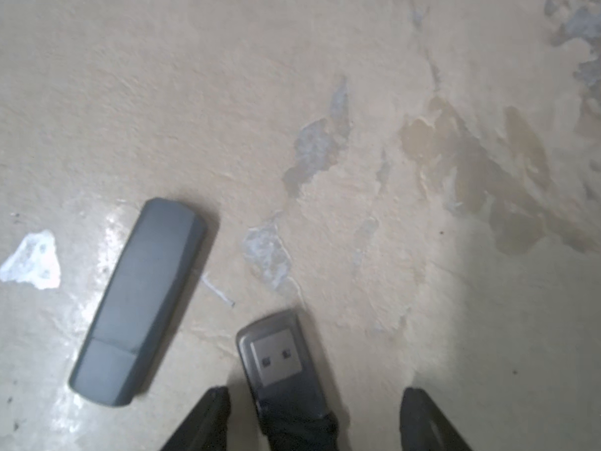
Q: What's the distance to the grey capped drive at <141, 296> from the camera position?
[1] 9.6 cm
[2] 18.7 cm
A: [1]
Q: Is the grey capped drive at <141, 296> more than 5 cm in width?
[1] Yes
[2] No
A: [2]
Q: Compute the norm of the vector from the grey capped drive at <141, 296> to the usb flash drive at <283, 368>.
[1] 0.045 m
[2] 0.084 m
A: [1]
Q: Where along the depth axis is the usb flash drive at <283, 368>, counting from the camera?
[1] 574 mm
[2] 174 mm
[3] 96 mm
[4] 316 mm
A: [3]
